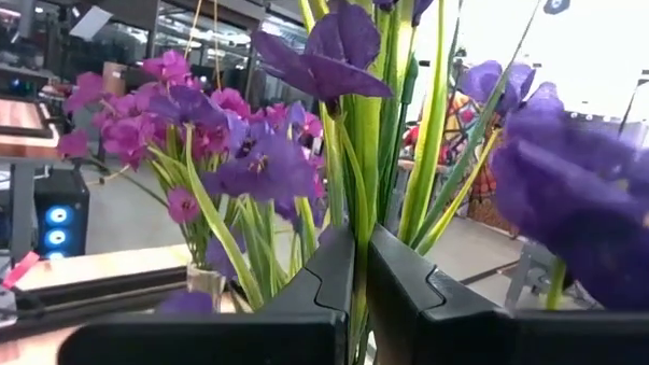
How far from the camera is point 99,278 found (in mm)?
525

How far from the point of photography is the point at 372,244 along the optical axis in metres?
0.090

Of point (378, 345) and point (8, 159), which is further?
point (8, 159)

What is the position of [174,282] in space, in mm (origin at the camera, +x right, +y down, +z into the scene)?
(-242, 162, 568)

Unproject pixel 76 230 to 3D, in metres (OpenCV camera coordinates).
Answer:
(-1.301, 0.255, 1.845)

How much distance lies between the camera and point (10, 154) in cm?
116.1

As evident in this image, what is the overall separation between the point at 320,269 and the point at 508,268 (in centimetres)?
395.5

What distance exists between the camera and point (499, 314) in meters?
0.036

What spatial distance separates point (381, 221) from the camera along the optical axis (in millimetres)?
106

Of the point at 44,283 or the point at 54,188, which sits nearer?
the point at 44,283

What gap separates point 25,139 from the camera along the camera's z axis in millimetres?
1236

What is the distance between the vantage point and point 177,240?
8.607 ft

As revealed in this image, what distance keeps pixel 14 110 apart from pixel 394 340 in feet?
7.187

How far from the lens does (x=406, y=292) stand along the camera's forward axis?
0.065m

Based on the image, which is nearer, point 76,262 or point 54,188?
point 76,262

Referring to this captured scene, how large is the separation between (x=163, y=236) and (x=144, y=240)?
0.538ft

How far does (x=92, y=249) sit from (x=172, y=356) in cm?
269.7

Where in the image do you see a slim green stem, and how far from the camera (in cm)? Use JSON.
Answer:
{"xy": [361, 196], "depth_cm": 10.0}
